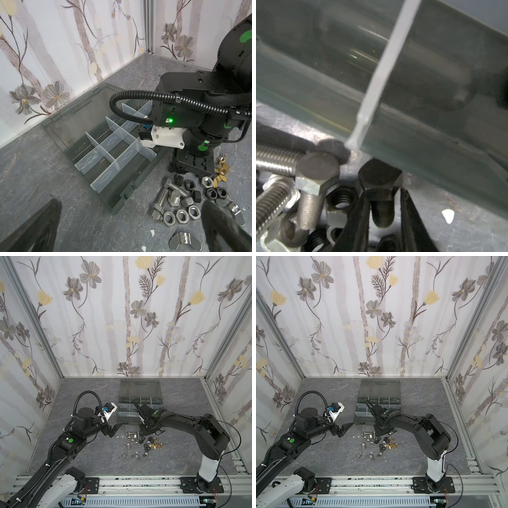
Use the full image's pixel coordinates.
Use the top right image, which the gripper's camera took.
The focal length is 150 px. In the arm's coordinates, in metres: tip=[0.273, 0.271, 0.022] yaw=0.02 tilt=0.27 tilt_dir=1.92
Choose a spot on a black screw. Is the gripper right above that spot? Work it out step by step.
Black screw: at (380, 180)
Spot straight below the gripper: (382, 200)
Gap right in the image ≈ -0.001 m
Gap up in the image ≈ 0.016 m
Image right, in the arm's axes = (cos(yaw), sin(yaw)) = (cos(0.02), sin(0.02)) = (1.000, 0.020)
Image up, in the arm's axes = (-sin(yaw), cos(yaw)) = (-0.020, 1.000)
Move = gap right × image right + gap up × image up = -0.001 × (1.000, 0.020) + 0.016 × (-0.020, 1.000) = (-0.001, 0.016) m
Goal = tip + move = (0.273, 0.271) + (-0.001, 0.016) = (0.272, 0.287) m
Distance to move = √((-0.001)² + 0.016²) = 0.016 m
Lined up (within 0.02 m)? 0.016 < 0.02, so yes
